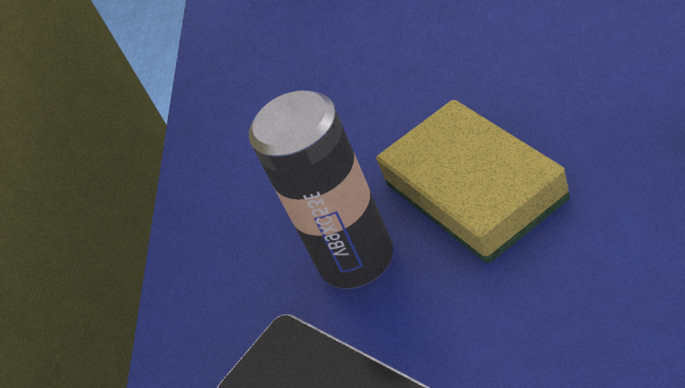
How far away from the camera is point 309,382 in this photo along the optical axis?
1.820ft

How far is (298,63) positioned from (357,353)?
320mm

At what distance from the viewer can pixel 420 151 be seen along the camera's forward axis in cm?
63.0

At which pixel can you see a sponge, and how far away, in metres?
(474, 179), 0.596 metres

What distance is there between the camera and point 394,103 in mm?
719

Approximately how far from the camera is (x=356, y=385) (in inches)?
21.38

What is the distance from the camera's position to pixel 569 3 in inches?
28.98

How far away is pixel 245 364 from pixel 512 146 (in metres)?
0.223

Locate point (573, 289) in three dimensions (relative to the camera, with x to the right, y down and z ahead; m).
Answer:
(0.138, 0.057, 0.551)

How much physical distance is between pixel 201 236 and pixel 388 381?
0.212m

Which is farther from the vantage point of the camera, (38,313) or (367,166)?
(38,313)

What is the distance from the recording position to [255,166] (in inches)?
28.36

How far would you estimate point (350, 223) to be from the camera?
1.840ft

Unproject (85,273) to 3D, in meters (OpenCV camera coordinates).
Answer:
(-0.302, 0.093, 1.079)

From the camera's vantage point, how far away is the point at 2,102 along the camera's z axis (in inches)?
39.11

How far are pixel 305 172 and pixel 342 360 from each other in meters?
0.120

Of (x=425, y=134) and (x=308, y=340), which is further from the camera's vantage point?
(x=425, y=134)

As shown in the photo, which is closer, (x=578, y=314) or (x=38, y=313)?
(x=578, y=314)
